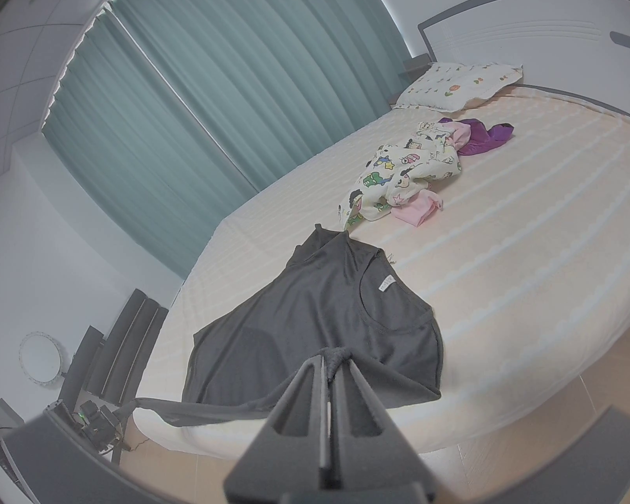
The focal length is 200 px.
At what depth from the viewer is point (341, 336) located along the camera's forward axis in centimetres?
31.2

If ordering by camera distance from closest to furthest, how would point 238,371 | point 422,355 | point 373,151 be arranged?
point 422,355, point 238,371, point 373,151

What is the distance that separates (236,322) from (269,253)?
0.258 m

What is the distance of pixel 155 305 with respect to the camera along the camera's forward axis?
1940 mm

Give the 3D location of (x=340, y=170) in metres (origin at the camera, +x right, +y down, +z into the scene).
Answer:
(0.109, -0.350, 0.832)

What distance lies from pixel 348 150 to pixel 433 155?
0.676 metres

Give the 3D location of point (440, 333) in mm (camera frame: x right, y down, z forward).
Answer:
(167, 109, 231)

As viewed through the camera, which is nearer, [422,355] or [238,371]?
[422,355]

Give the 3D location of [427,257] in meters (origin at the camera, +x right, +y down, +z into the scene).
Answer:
(0.195, 0.010, 0.324)

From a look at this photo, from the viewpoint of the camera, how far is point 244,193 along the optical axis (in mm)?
1806

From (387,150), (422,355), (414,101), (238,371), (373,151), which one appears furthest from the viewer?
(414,101)

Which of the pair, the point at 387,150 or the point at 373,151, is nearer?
the point at 387,150

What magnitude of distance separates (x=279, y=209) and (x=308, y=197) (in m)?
0.167

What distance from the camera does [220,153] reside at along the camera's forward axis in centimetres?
155.5

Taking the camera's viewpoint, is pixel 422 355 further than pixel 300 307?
No

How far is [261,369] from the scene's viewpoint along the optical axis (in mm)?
354

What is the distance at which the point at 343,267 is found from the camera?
0.414 m

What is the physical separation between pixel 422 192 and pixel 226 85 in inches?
65.90

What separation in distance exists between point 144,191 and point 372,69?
7.813ft

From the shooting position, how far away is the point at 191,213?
1917 millimetres

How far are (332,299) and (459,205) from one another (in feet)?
1.048

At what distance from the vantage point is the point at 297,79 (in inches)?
48.54

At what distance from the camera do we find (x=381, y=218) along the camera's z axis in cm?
46.1
